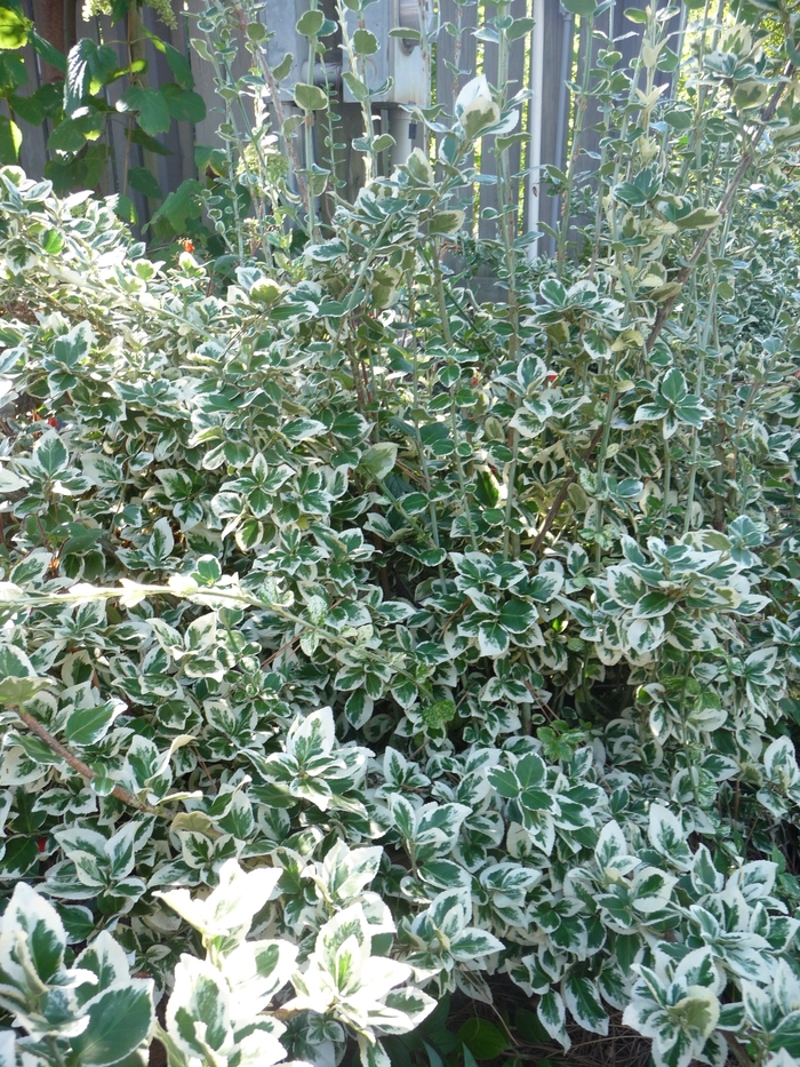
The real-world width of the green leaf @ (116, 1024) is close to 2.9cm.
